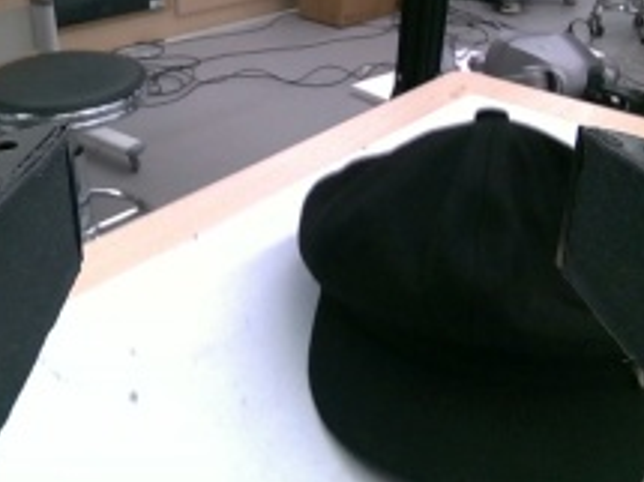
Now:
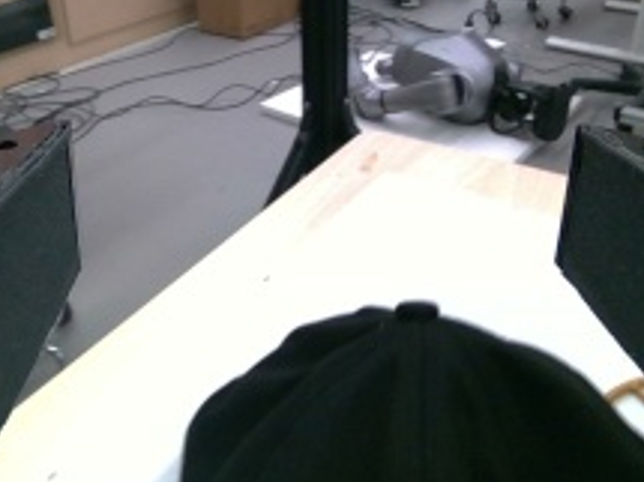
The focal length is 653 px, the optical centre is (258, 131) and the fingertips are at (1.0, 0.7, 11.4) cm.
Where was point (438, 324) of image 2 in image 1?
[505, 122]
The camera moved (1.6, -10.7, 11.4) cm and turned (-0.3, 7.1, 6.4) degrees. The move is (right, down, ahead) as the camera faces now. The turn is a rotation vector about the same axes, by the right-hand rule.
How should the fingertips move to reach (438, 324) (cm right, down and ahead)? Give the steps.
In image 1: (505, 122)
Lens distortion: small
With the camera's turn undone = (505, 122) rotated by (0.3, -7.1, -6.4) degrees = (414, 97)
Shift in y = 97 - 324 = -227 px
Pixels from centre = 97 - 131 = -34 px
Depth = (focal length * move down - pixels from centre * move ahead) / shift = (653 * (-10.7) - (-34) * 11.4) / (-227) = (-6987.1 - (-387.6)) / (-227) = -6599.5 / (-227) = 29.1 cm
Right of the camera = (x - centre x) * depth / focal length = (438 - 258) * 29.1 / 653 = 8.0 cm
Down from the camera = (y - centre y) * depth / focal length = (324 - 131) * 29.1 / 653 = 8.6 cm
Offset = (right, down, depth) - fingertips = (8.0, 8.6, 29.1) - (1.0, 0.7, 11.4) = (7.0, 7.9, 17.7) cm
Between the fingers? no
